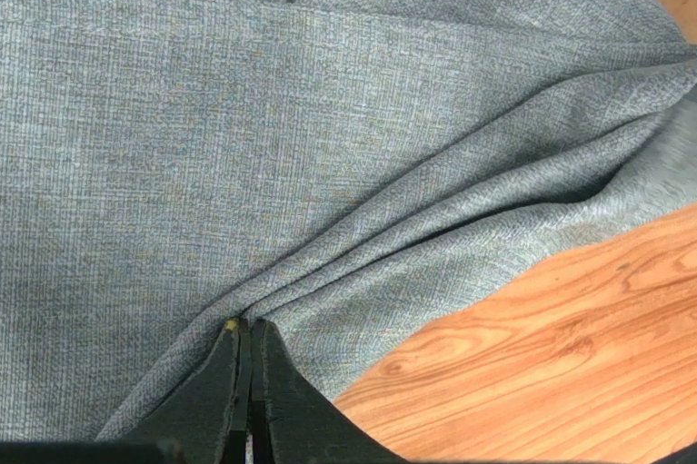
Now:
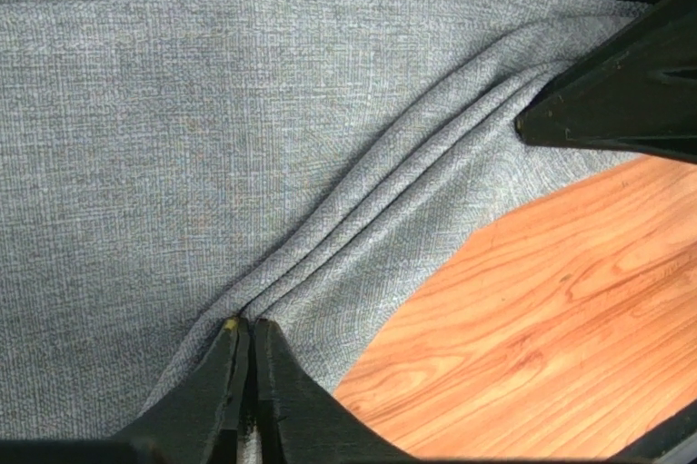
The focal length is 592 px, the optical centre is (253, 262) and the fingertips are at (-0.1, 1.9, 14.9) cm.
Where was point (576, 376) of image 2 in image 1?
[625, 371]
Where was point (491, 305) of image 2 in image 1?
[544, 283]
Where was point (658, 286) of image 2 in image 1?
out of view
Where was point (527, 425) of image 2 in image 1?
[569, 413]
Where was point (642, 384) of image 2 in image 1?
[695, 390]
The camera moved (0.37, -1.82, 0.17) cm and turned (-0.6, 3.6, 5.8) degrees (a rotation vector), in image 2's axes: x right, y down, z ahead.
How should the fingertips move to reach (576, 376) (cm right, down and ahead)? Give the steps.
Match in image 1: (625, 371)
Lens distortion: small
Corrected for the turn = (625, 371) rotated by (0.6, -3.6, -5.8) degrees = (583, 326)
Disparity in y = 326 − 376 = -50 px
Pixels from centre = 326 − 262 = 64 px
Depth = (focal length × move down − pixels from centre × move ahead) / disparity = (592 × (-1.82) − 64 × 0.17) / (-50) = (-1077.44 − 10.88) / (-50) = -1088.32 / (-50) = 21.8 cm
Right of the camera = (x − centre x) × depth / focal length = (576 − 253) × 21.8 / 592 = 11.9 cm
Down from the camera = (y − centre y) × depth / focal length = (376 − 262) × 21.8 / 592 = 4.2 cm
Offset = (right, down, depth) − fingertips = (11.9, 4.2, 21.8) − (-0.1, 1.9, 14.9) = (12.0, 2.3, 6.9) cm
If I closed now, would that point be between the fingertips? no
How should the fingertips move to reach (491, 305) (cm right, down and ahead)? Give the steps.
Match in image 1: (544, 283)
Lens distortion: small
Corrected for the turn = (544, 283) rotated by (0.6, -3.6, -5.8) degrees = (499, 249)
Disparity in y = 249 − 305 = -56 px
Pixels from centre = 249 − 262 = -13 px
Depth = (focal length × move down − pixels from centre × move ahead) / disparity = (592 × (-1.82) − (-13) × 0.17) / (-56) = (-1077.44 − (-2.21)) / (-56) = -1075.23 / (-56) = 19.2 cm
Right of the camera = (x − centre x) × depth / focal length = (491 − 253) × 19.2 / 592 = 7.7 cm
Down from the camera = (y − centre y) × depth / focal length = (305 − 262) × 19.2 / 592 = 1.4 cm
Offset = (right, down, depth) − fingertips = (7.7, 1.4, 19.2) − (-0.1, 1.9, 14.9) = (7.8, -0.5, 4.3) cm
If I closed now, would that point be between the fingertips? no
